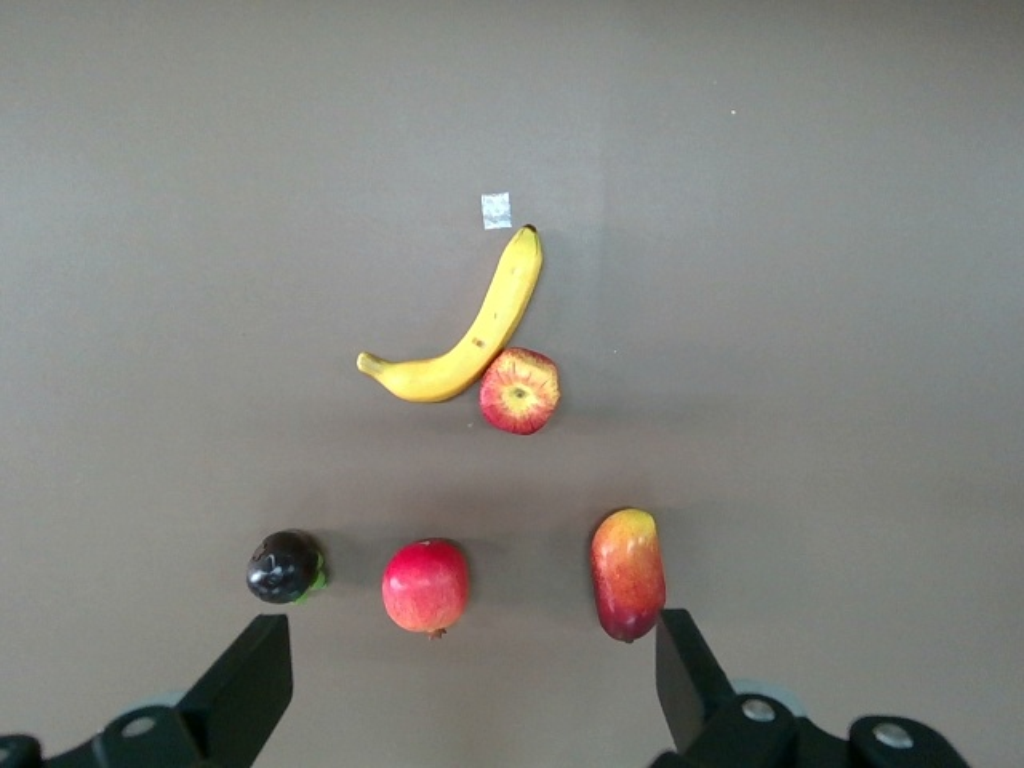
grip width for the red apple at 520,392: 6.2 cm.
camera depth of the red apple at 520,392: 49.8 cm.
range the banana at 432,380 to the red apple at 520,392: 8.0 cm.
